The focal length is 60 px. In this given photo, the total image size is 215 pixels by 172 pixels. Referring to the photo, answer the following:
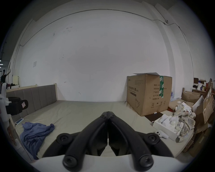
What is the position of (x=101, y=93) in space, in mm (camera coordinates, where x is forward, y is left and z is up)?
(1189, 104, -144)

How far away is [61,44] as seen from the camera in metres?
1.036

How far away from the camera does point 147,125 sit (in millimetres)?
453

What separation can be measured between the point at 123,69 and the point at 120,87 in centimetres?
35.4

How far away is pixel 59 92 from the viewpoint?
1.134 m

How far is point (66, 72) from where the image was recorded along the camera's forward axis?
1112 millimetres

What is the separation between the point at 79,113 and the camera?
703mm

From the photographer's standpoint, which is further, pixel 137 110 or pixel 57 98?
pixel 57 98

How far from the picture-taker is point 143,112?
0.626m

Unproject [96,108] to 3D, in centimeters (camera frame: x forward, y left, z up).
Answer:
(89.5, 15.8, -32.6)

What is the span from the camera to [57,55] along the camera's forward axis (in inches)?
41.55

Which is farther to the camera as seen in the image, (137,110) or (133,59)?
(133,59)

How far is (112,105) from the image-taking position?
3.285ft

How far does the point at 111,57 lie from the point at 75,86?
89.1 cm

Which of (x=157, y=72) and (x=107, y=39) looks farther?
(x=157, y=72)

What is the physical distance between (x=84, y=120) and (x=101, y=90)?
2.233 feet

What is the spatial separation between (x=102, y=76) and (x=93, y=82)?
0.699ft
